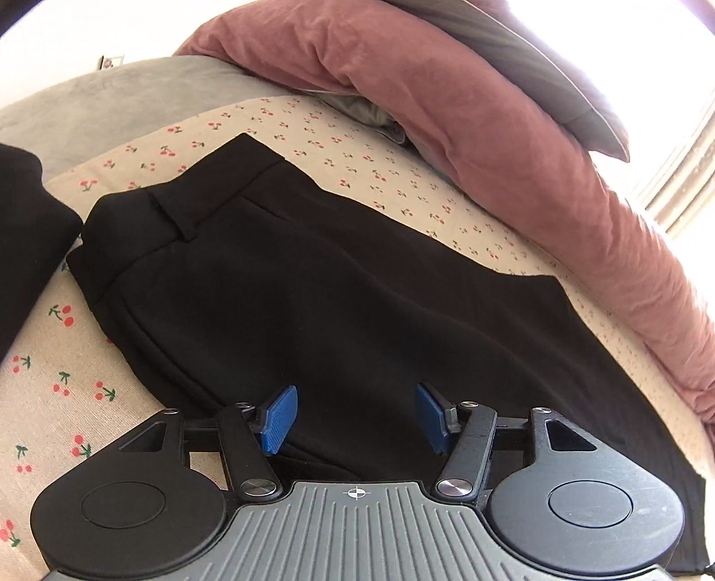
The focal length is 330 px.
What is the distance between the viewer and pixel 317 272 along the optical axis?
19.8cm

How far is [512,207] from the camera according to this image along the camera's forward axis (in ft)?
1.372

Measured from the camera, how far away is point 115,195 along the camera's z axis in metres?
0.149

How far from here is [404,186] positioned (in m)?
0.376

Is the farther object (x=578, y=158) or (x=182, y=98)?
(x=578, y=158)

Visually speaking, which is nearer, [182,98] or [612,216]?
[182,98]

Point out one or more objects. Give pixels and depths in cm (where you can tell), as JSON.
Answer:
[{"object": "cherry-print sheet", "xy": [58, 393]}, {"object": "pink duvet", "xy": [469, 116], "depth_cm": 37.2}, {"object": "grey pillow", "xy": [527, 58], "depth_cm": 36.4}]

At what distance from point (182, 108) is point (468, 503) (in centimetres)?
41.4

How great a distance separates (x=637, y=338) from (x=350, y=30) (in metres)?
0.736

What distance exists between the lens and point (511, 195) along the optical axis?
408 mm

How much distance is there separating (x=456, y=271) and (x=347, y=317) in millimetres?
135

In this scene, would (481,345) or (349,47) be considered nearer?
(481,345)

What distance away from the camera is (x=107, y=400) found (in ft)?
0.406

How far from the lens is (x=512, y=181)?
395mm

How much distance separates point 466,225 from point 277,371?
12.33 inches

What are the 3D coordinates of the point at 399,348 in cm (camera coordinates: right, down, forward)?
(2.5, 2.4, 20.1)

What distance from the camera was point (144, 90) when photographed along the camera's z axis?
276 millimetres

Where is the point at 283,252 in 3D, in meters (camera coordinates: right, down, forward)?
(-0.044, -0.034, 0.195)
